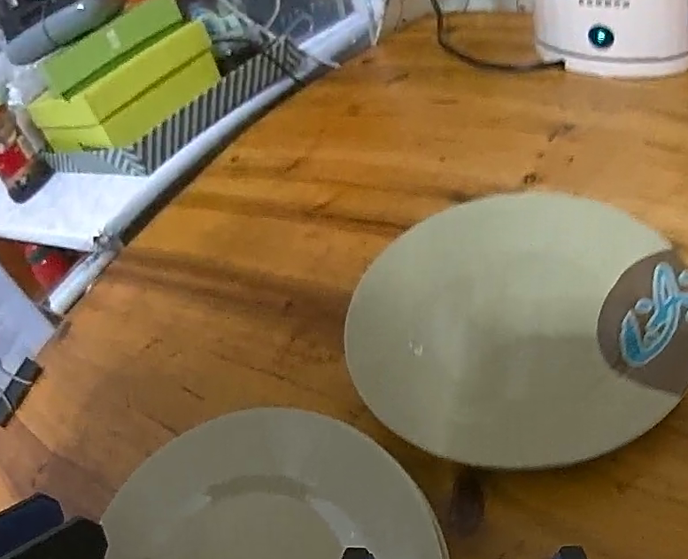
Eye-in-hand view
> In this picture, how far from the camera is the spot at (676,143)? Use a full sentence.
Measured from the camera, the spot at (676,143) is 30.1 cm away.
